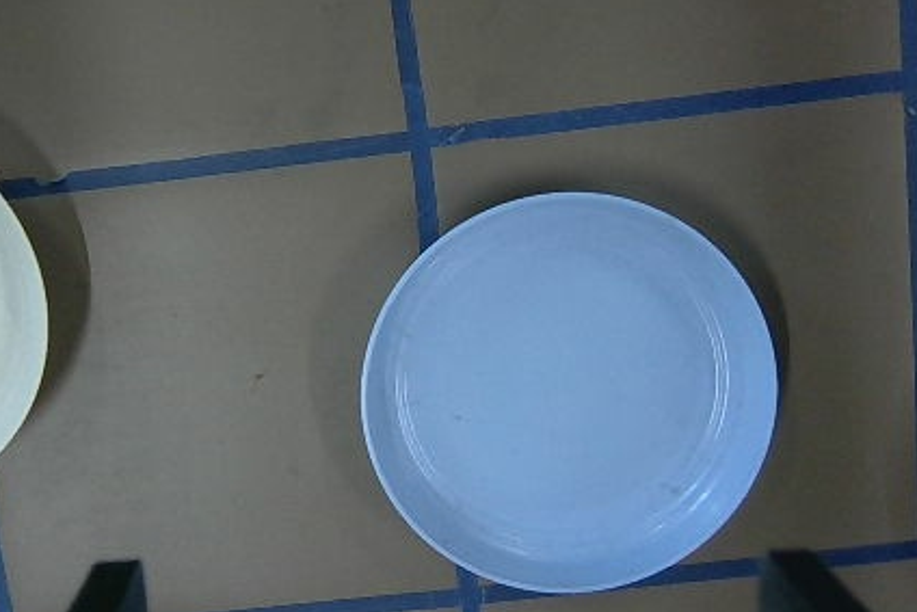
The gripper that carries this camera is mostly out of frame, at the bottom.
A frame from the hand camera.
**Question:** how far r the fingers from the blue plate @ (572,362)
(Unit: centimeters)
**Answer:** 35.2 cm

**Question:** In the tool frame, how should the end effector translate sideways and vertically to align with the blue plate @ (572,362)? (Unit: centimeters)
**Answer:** right: 8.7 cm, down: 4.6 cm

